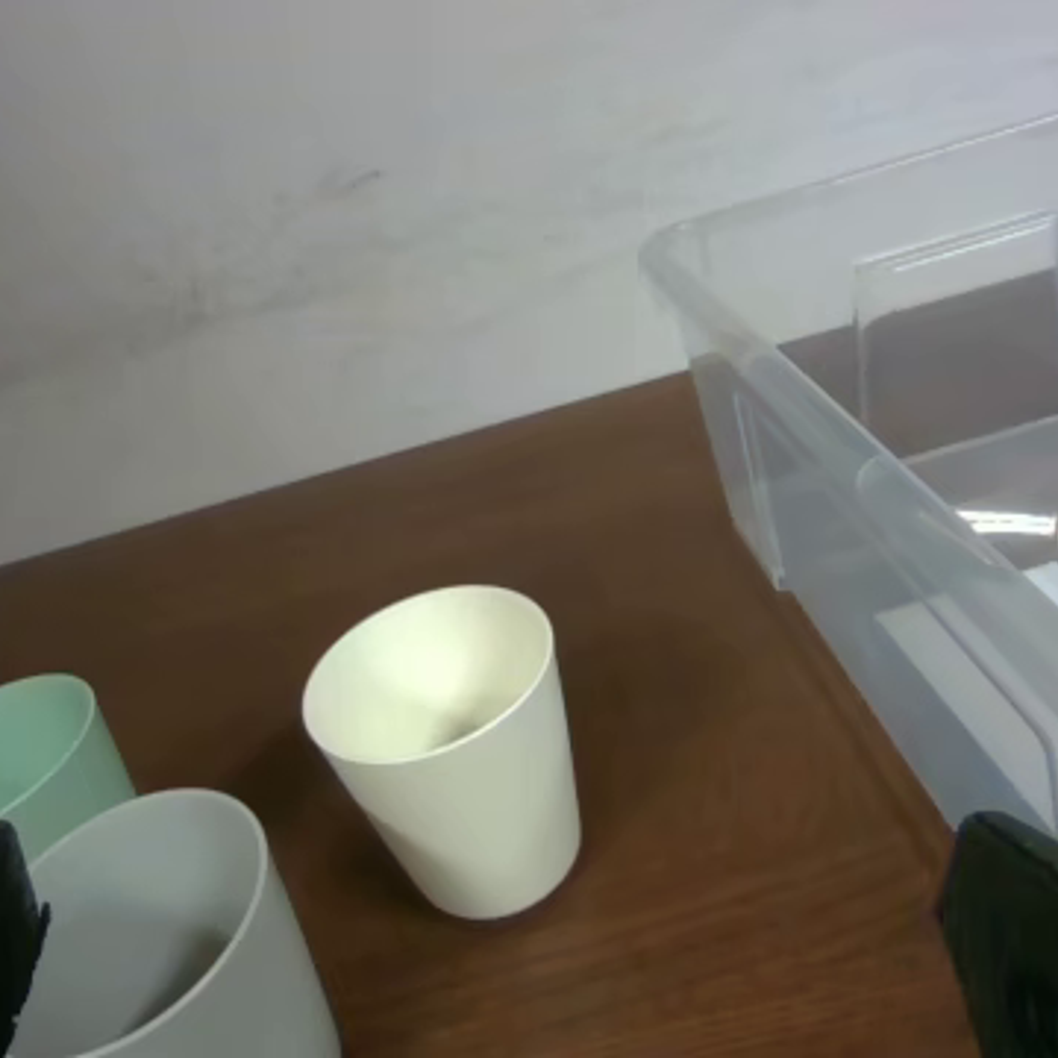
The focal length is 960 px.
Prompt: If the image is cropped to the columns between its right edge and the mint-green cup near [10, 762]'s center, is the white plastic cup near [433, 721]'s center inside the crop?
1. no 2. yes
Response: 2

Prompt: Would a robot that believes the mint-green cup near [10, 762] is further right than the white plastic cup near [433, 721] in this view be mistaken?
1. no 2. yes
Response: 2

